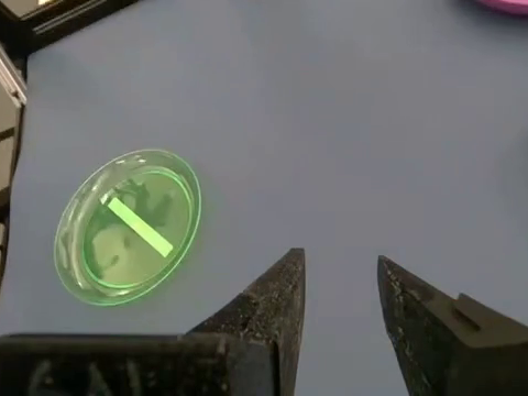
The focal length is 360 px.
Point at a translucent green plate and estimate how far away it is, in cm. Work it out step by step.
Position in the image: (130, 219)
Endpoints: (67, 288), (189, 166)
Size in the image = sqrt((189 - 67)^2 + (288 - 166)^2) = 173 px
True size: about 16.1 cm
Depth = focal length * true size / size in the image = 360 * 16.1 / 173 = 33.5 cm
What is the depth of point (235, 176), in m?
0.345
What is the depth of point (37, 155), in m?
0.436
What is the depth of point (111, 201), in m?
0.369
